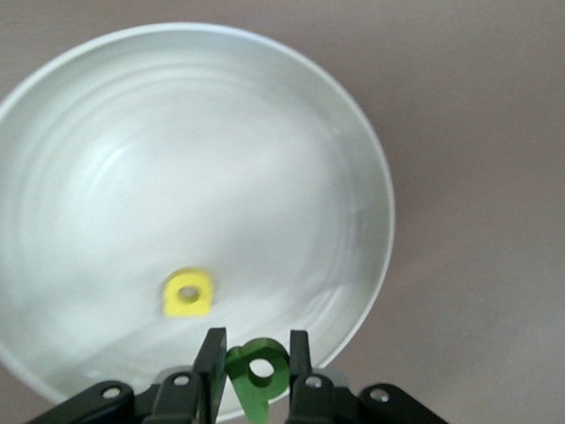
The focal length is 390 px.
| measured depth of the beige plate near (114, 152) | 7.0 inches |
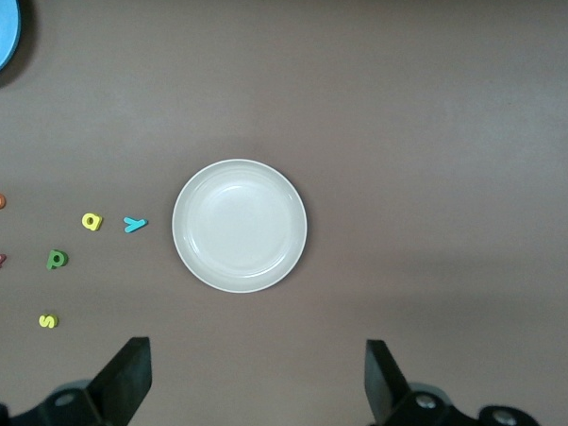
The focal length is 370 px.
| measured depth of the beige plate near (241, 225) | 21.8 inches |
